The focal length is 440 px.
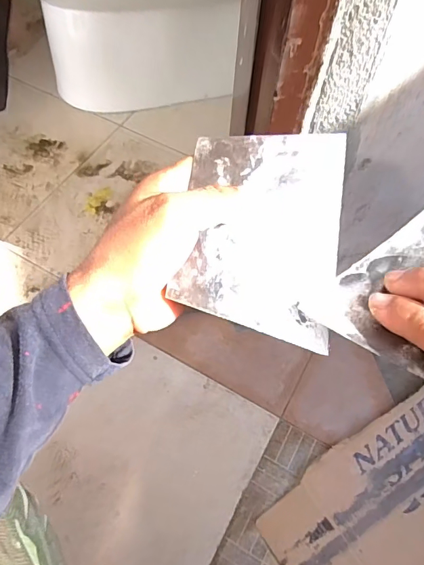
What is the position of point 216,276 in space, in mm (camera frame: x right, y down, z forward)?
(3, -4, 259)

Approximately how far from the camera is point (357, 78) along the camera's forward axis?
0.39 metres

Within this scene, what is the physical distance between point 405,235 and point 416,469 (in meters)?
0.60

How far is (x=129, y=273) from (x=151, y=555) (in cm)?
59.3

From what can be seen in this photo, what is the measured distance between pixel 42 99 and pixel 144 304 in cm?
109.7

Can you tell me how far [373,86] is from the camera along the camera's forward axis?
398 mm

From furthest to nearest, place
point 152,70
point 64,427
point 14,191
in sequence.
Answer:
point 152,70, point 14,191, point 64,427

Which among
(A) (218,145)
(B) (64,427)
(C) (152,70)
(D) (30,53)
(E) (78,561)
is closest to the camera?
(A) (218,145)

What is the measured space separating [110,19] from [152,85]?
16.3 centimetres

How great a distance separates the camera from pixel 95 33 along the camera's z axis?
1007mm

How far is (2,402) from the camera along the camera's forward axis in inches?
9.77

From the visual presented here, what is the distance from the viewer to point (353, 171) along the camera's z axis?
49.9 cm

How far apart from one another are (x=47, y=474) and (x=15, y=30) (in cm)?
125.4

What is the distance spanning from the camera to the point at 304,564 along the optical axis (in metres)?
0.66

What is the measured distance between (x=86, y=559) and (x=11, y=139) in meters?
0.90

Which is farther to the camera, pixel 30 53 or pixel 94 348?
pixel 30 53

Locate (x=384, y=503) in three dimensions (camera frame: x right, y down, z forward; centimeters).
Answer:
(27.8, 35.6, 70.6)

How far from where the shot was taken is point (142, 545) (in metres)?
0.66

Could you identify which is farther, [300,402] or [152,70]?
[152,70]

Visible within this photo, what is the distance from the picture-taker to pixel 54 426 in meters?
0.29

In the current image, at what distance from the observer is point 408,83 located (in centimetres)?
40.9

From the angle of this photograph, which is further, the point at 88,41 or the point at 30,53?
the point at 30,53

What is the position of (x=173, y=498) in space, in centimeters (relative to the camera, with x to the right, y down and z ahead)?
(-6.2, 34.3, 69.4)
